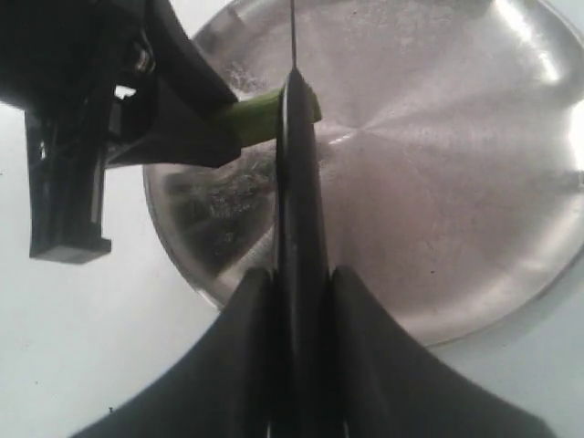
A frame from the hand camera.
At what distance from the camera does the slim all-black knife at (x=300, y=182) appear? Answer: Around 12.3cm
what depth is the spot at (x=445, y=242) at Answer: Around 23.2cm
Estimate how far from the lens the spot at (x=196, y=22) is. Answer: Around 33.4cm
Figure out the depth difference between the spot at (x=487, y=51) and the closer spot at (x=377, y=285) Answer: Around 4.7cm
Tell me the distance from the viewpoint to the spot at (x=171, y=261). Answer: Around 25.6cm
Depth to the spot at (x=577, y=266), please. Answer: Around 22.0cm
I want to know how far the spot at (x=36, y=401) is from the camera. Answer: Around 23.6cm
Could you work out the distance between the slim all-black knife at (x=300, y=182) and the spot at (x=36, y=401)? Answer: Around 20.7cm
